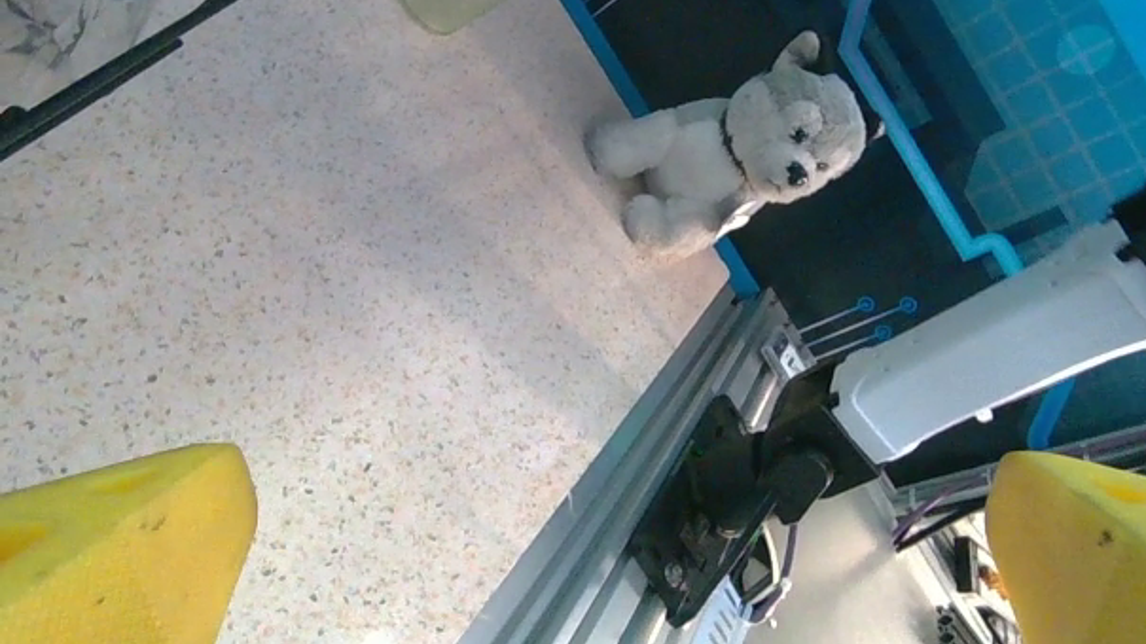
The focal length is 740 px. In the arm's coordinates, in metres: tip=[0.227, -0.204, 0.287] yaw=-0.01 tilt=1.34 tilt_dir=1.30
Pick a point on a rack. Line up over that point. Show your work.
Rack: pixel (23, 125)
Spot straight below the gripper: below the picture
Gap right in the picture ≈ -0.085 m
Gap up in the picture ≈ 0.124 m
Picture right, in the arm's axes = (cos(yaw), sin(yaw)) = (cos(-0.01), sin(-0.01)) = (1.000, -0.010)
Picture up, in the arm's axes = (-sin(yaw), cos(yaw)) = (0.010, 1.000)
Move = gap right × picture right + gap up × picture up = -0.085 × (1.000, -0.010) + 0.124 × (0.010, 1.000) = (-0.084, 0.125) m
Goal = tip + move = (0.227, -0.204) + (-0.084, 0.125) = (0.143, -0.079) m
Length of the move = √((-0.084)² + 0.125²) = 0.151 m
Already lined up (within 0.02 m)? 0.151 ≥ 0.02, so no
